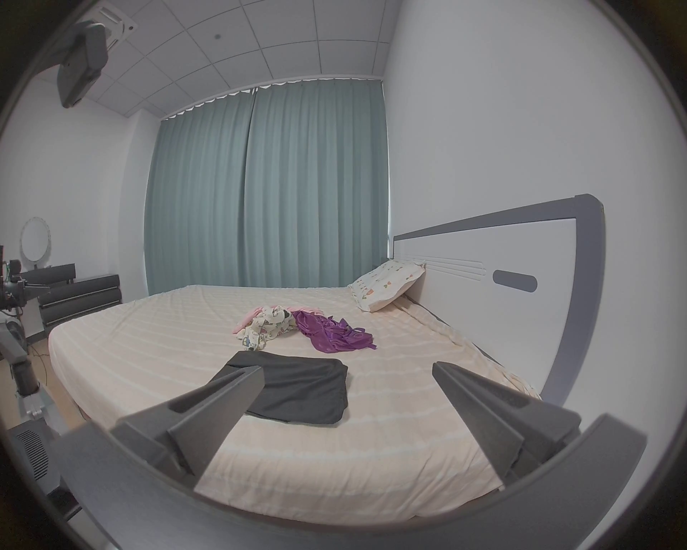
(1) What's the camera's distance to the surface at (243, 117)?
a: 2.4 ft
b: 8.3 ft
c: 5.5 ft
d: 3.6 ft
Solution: c
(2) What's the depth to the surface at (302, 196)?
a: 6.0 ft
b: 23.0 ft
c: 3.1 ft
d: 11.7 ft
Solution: a
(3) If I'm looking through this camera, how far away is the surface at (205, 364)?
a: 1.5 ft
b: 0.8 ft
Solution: a
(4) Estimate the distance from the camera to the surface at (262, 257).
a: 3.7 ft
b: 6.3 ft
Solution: b
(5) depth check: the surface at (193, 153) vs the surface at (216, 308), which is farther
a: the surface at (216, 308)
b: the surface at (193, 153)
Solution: b
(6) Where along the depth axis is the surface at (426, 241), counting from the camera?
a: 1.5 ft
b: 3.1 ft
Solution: b
